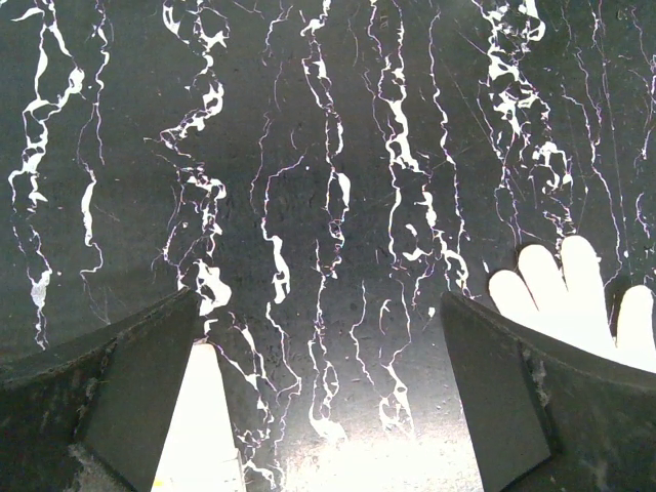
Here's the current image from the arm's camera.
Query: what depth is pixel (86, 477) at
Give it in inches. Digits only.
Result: 3.2
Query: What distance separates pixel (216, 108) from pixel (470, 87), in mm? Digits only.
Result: 215
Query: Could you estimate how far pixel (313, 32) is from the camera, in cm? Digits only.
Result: 33.3
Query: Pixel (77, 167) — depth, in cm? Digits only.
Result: 30.6
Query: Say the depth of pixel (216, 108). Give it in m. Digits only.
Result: 0.320
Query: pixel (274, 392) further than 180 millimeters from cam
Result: yes
